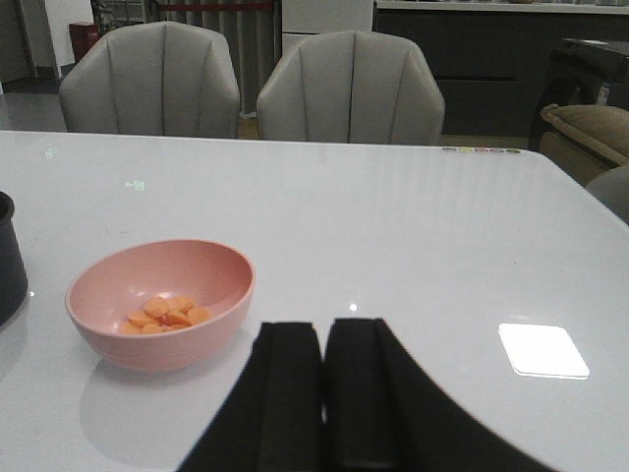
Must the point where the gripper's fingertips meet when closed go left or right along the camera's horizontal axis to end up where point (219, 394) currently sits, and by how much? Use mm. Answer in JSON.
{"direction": "left", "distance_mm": 67}

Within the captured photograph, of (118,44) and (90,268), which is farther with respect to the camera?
(118,44)

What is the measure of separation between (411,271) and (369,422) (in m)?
0.430

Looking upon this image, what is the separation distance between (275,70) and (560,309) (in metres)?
1.000

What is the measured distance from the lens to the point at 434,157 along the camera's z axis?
2.770 feet

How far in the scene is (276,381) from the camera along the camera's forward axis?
87 millimetres

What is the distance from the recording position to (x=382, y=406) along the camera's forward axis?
80 millimetres

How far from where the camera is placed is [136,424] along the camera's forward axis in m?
0.315

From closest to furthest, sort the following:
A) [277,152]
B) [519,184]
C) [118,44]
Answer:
[519,184] → [277,152] → [118,44]

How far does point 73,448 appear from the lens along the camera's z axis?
0.977 feet

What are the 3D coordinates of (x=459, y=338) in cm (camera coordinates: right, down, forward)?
(12.2, 9.4, 40.1)

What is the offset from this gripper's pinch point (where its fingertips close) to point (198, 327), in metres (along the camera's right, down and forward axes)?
(-0.078, 0.036, 0.202)

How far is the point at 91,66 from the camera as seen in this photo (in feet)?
4.259

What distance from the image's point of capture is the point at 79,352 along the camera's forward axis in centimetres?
37.6

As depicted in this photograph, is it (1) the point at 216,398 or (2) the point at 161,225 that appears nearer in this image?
(1) the point at 216,398

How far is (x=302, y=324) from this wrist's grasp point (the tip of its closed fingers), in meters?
0.018

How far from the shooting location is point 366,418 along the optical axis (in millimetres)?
78

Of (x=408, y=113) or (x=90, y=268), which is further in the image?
(x=408, y=113)

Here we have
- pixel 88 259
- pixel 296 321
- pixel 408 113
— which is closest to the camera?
pixel 296 321

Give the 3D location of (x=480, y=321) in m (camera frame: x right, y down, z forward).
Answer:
(0.147, 0.084, 0.424)

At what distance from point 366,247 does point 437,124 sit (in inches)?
29.11

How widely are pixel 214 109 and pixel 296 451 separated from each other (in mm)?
1296

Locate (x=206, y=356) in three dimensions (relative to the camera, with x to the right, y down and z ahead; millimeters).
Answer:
(-74, 93, 342)

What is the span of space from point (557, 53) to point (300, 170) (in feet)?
5.672

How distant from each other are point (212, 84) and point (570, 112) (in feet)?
3.535

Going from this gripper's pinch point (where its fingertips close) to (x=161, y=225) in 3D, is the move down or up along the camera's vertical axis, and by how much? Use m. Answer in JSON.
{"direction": "up", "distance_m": 0.031}

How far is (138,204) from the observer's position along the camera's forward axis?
0.637m
